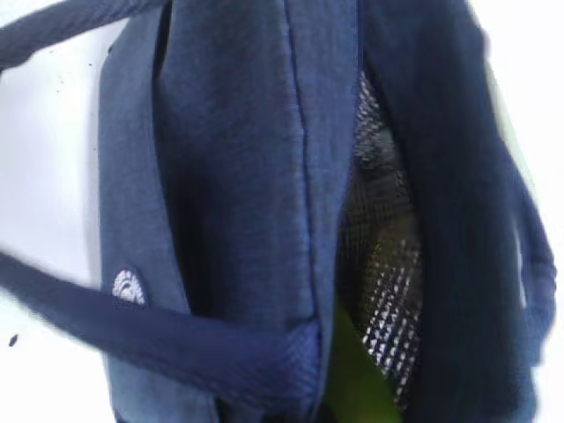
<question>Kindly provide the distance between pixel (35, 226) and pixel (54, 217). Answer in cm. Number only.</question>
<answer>1.2</answer>
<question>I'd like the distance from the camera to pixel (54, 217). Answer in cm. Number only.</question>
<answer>27.5</answer>
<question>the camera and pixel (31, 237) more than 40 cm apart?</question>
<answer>No</answer>
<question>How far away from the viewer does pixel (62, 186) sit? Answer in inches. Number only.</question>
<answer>10.8</answer>
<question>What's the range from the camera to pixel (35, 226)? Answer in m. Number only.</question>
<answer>0.273</answer>
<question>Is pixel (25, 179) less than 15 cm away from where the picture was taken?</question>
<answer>No</answer>
